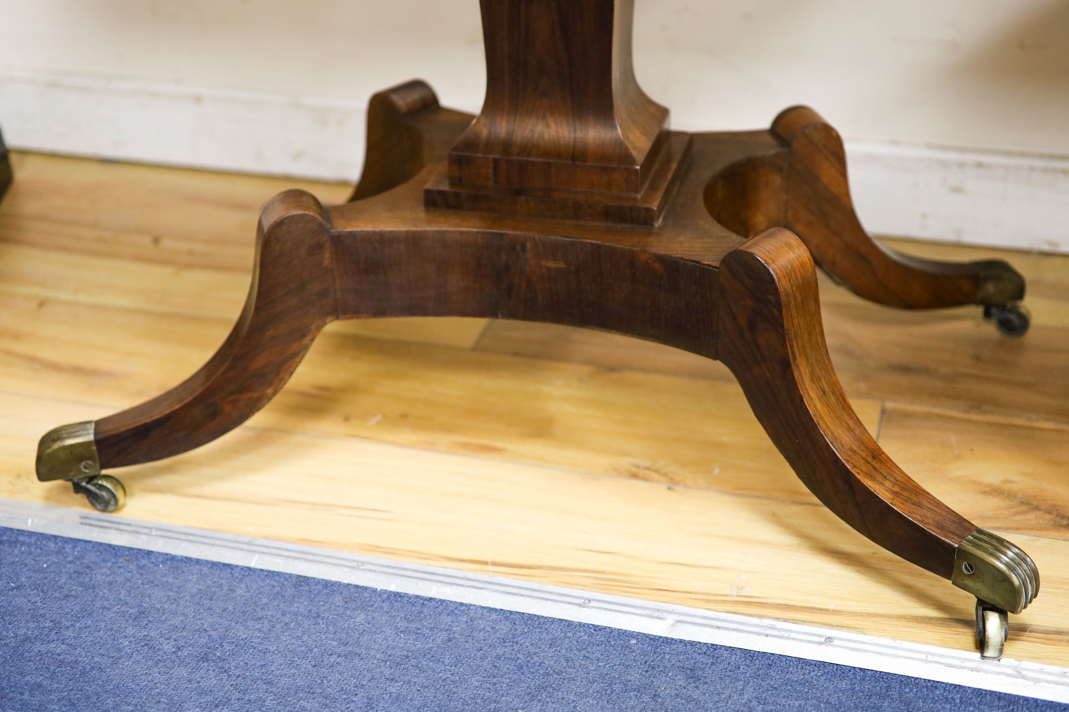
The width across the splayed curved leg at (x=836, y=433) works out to 5.6 cm.
